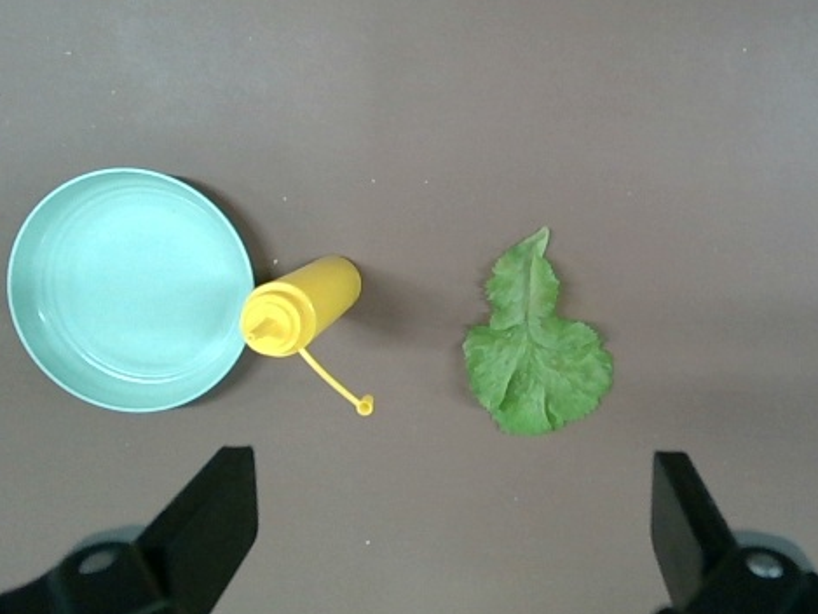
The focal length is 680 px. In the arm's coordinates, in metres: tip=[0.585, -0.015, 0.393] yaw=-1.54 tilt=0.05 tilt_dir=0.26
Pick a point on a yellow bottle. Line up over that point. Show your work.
Yellow bottle: at (300, 307)
Where the gripper would land: (492, 261)
Error right in the image ≈ -0.116 m
Error up in the image ≈ -0.010 m
Image right, in the arm's axes = (cos(yaw), sin(yaw)) = (cos(-1.54), sin(-1.54)) = (0.031, -1.000)
Image up, in the arm's axes = (-sin(yaw), cos(yaw)) = (1.000, 0.031)
Move = error right × image right + error up × image up = -0.116 × (0.031, -1.000) + (-0.010) × (1.000, 0.031) = (-0.014, 0.116) m
Target = tip + move = (0.585, -0.015) + (-0.014, 0.116) = (0.571, 0.101) m
Distance to move = √((-0.014)² + 0.116²) = 0.117 m
Lined up to begin with (within 0.02 m)? 0.117 ≥ 0.02, so no
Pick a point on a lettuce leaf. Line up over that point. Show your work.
Lettuce leaf: at (536, 358)
Where the gripper would land: (492, 261)
Error right in the image ≈ 0.035 m
Error up in the image ≈ -0.079 m
Image right, in the arm's axes = (cos(yaw), sin(yaw)) = (cos(-1.54), sin(-1.54)) = (0.031, -1.000)
Image up, in the arm's axes = (-sin(yaw), cos(yaw)) = (1.000, 0.031)
Move = error right × image right + error up × image up = 0.035 × (0.031, -1.000) + (-0.079) × (1.000, 0.031) = (-0.078, -0.037) m
Target = tip + move = (0.585, -0.015) + (-0.078, -0.037) = (0.507, -0.052) m
Distance to move = √((-0.078)² + (-0.037)²) = 0.086 m
Lined up to begin with (within 0.02 m)? 0.086 ≥ 0.02, so no
